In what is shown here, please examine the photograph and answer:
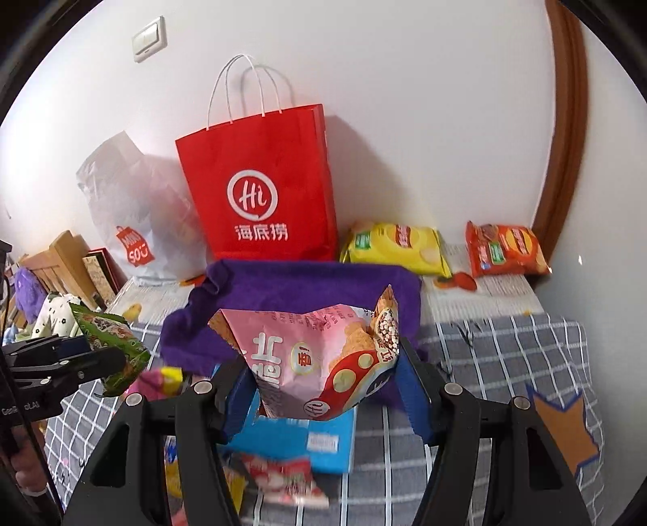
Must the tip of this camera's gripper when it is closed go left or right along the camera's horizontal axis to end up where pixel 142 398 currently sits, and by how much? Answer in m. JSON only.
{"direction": "left", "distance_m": 0.066}

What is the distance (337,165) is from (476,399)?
0.42m

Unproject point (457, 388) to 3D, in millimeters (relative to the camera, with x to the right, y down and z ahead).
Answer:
(45, 40, 73)

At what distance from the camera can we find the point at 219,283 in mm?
402

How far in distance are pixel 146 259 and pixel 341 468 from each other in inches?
18.67

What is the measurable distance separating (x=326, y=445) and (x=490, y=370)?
0.738ft

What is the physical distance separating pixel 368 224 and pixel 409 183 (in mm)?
109

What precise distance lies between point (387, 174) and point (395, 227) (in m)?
0.10

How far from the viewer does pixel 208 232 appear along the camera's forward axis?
0.41 m

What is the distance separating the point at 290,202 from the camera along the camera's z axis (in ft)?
1.14

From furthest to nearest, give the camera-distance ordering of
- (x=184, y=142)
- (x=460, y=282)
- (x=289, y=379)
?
1. (x=460, y=282)
2. (x=184, y=142)
3. (x=289, y=379)

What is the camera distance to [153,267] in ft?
1.35

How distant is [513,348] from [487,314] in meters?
0.07

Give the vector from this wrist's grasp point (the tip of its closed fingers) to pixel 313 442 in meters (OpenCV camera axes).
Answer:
(-0.014, 0.103, 0.045)

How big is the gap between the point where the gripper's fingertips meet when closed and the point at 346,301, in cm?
24.2

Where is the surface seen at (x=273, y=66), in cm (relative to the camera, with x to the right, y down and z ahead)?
(-8.9, -33.8, 29.2)

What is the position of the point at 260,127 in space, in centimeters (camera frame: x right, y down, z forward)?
(-8.9, -19.3, 27.6)

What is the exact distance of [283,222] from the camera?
0.37 meters

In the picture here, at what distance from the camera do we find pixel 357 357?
0.10 m

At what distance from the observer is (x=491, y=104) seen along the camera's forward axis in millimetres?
286

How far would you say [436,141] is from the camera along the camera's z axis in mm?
358

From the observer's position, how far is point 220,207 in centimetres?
36.9

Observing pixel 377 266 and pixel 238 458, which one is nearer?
pixel 238 458

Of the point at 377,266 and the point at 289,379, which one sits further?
the point at 377,266

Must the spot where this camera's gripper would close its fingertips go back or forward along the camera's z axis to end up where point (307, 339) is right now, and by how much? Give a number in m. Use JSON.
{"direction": "back", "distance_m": 0.028}

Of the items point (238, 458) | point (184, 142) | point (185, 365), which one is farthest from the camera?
point (184, 142)
